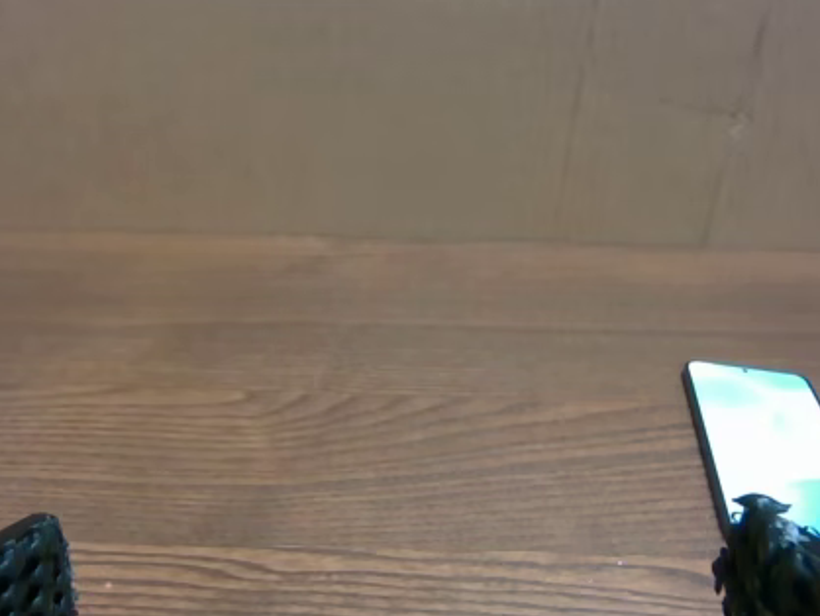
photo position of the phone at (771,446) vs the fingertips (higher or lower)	higher
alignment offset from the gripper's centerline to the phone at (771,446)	right by 8.6 in and down by 5.6 in
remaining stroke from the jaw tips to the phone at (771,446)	8.4 in
